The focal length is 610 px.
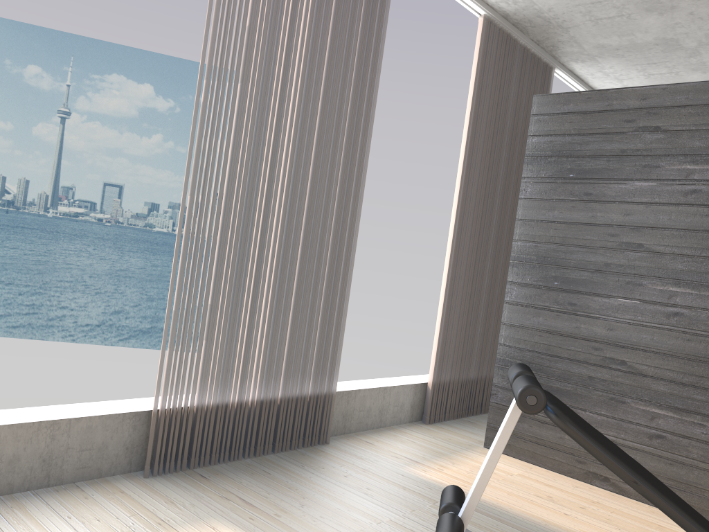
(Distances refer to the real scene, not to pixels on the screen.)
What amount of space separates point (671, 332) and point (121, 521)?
2.64 m

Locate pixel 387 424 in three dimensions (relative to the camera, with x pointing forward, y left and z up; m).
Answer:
(3.87, -0.21, -1.00)

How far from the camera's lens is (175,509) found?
7.52 ft

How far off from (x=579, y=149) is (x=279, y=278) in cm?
185

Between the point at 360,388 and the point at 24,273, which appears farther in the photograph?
the point at 24,273

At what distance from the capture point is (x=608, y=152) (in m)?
3.36

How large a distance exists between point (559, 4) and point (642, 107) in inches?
39.3

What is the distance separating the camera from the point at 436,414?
413 cm

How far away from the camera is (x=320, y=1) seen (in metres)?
2.96

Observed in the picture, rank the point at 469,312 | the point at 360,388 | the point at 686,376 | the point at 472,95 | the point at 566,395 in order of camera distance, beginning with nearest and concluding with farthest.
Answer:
the point at 686,376, the point at 566,395, the point at 360,388, the point at 472,95, the point at 469,312

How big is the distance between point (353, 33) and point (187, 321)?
1681 millimetres

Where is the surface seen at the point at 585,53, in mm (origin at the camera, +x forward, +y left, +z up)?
(4557, -1714, 1575)

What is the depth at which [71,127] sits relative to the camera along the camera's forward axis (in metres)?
29.4

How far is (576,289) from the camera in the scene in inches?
134

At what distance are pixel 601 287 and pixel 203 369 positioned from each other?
2122 millimetres

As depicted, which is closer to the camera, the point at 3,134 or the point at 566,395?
the point at 566,395

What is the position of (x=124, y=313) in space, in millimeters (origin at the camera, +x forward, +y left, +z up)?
(30557, 11457, -2360)

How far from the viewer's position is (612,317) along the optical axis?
3273 millimetres

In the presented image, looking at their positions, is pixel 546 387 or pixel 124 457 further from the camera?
pixel 546 387

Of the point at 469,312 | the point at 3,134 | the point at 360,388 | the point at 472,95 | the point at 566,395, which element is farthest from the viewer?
the point at 3,134

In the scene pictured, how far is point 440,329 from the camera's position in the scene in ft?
13.3

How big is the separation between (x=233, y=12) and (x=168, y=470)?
6.52 ft

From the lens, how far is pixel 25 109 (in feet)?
94.3
